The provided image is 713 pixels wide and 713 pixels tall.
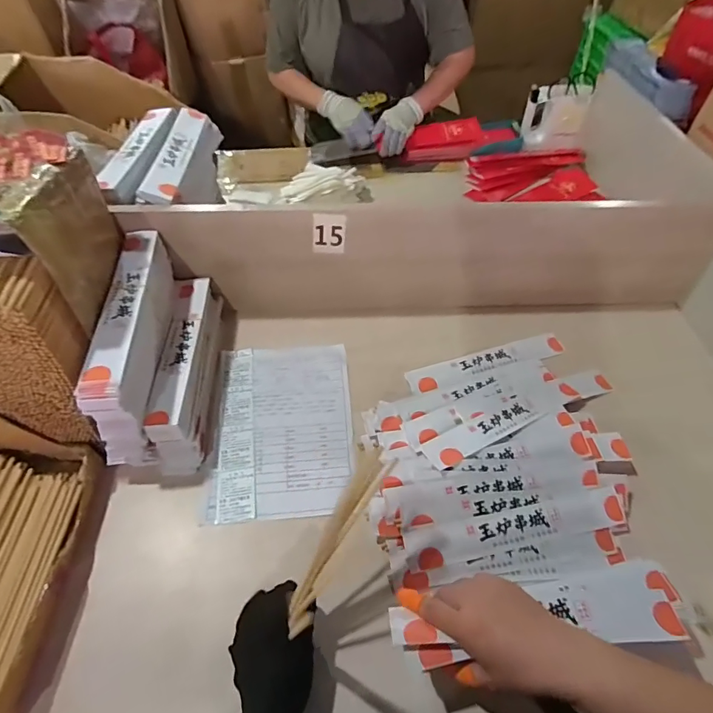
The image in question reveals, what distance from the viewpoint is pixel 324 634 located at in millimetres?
481

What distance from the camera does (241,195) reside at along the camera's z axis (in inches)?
39.26

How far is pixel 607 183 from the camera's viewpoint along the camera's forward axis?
41.94 inches

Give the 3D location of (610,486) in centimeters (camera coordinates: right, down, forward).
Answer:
(32.7, 16.7, 56.3)

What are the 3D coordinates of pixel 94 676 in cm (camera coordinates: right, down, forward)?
(-27.2, 33.2, 45.4)

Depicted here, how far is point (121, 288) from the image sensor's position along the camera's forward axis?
579mm

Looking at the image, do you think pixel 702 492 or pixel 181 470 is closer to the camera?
pixel 181 470

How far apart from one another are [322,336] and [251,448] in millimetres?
251

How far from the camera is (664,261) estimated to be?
0.768m

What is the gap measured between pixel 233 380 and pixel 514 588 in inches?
18.84

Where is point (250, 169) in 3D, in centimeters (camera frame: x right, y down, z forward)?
(-26.1, -45.9, 107.5)

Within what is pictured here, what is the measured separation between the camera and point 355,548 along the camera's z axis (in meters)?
0.531

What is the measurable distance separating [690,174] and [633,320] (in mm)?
308

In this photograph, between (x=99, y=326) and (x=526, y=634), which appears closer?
(x=526, y=634)

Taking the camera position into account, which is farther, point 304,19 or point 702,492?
point 304,19

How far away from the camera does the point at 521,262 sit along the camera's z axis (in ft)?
2.728

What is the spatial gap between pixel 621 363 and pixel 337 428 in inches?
19.99

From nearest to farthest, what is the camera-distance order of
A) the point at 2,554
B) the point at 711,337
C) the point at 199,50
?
the point at 2,554 → the point at 711,337 → the point at 199,50

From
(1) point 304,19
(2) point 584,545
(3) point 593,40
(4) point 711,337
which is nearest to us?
(2) point 584,545

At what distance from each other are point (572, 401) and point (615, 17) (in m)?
1.597

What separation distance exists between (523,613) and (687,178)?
832 millimetres

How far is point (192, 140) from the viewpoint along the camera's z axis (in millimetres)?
754

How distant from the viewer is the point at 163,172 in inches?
26.66
